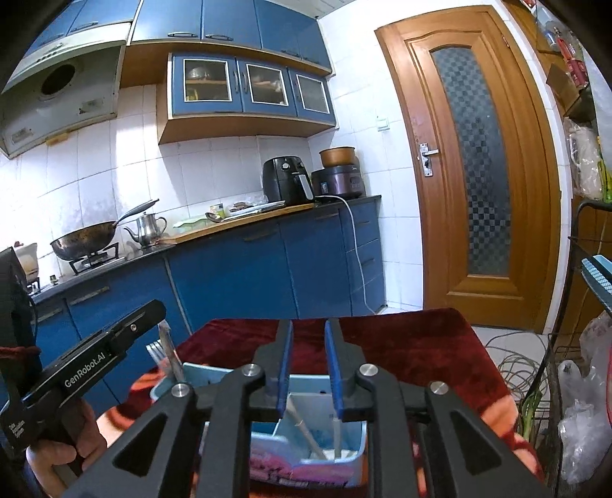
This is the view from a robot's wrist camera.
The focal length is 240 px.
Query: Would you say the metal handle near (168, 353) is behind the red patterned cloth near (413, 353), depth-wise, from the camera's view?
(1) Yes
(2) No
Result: (2) No
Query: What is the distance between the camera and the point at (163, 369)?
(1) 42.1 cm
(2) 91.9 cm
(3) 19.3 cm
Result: (3) 19.3 cm
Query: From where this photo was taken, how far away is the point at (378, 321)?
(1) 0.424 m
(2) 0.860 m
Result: (1) 0.424 m
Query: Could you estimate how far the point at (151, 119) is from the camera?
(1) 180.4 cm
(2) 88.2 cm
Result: (2) 88.2 cm
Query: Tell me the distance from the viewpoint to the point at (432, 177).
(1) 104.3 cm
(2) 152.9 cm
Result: (1) 104.3 cm
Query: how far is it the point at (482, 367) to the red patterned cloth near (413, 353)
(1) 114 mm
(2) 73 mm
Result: (1) 114 mm
